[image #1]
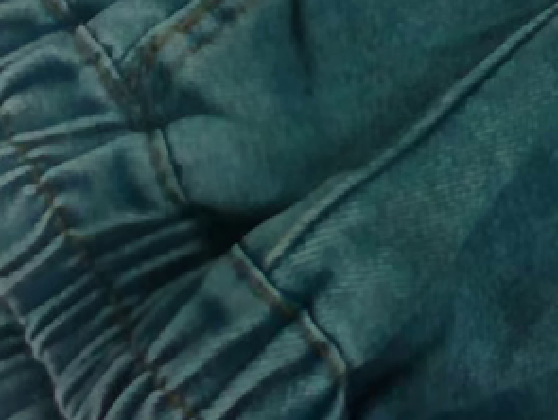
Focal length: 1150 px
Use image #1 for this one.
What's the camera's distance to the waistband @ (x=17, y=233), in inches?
8.8 inches
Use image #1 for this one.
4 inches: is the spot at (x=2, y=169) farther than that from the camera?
yes
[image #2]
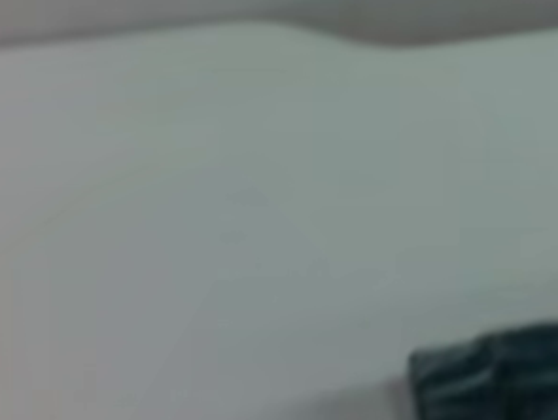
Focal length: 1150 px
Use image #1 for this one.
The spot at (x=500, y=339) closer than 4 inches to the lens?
no
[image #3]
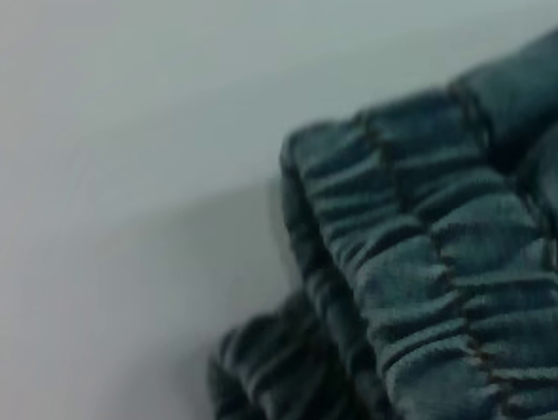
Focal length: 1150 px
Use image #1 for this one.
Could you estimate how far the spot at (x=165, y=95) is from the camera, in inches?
9.1 inches
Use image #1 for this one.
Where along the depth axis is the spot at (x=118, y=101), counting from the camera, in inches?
9.1 inches
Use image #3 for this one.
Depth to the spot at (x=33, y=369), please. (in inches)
9.9 inches
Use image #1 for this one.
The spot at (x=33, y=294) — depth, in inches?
8.8 inches
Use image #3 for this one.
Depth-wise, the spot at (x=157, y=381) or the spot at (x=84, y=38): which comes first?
the spot at (x=157, y=381)
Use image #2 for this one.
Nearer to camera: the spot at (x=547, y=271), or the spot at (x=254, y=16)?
the spot at (x=547, y=271)
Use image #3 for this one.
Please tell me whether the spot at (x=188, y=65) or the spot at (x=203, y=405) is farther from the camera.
the spot at (x=188, y=65)
